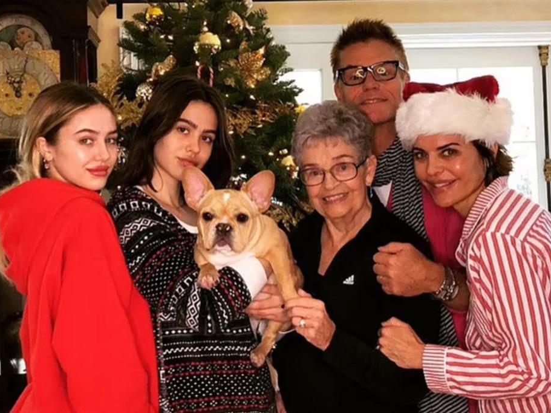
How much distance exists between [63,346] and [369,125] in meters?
0.96

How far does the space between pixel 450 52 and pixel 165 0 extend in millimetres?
1933

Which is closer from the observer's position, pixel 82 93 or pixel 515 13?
pixel 82 93

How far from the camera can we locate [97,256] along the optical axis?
162cm

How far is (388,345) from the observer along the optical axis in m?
1.72

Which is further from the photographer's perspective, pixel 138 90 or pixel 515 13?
pixel 515 13

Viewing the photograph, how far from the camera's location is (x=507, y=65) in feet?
15.3

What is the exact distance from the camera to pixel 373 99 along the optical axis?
2397mm

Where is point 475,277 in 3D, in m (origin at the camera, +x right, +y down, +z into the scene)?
(0.46, 0.16, 1.64)

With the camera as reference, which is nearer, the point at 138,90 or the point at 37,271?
the point at 37,271

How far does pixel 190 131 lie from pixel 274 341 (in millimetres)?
594

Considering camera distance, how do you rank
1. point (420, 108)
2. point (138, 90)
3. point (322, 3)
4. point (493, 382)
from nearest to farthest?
point (493, 382) → point (420, 108) → point (138, 90) → point (322, 3)

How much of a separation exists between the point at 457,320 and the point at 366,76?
903 millimetres

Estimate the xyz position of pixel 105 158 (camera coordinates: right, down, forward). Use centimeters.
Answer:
(-42, -12, 180)

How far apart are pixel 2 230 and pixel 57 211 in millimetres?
180

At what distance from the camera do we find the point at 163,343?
67.9 inches

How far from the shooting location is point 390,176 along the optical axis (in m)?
2.25

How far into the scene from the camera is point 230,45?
11.0 feet

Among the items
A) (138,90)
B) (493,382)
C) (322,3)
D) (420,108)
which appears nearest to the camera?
(493,382)

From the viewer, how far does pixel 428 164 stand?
6.16ft

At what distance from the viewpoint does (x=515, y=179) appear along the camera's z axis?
4.64 m

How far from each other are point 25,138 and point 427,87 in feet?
3.51

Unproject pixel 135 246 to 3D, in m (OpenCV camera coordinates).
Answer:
(-0.33, 0.09, 1.71)
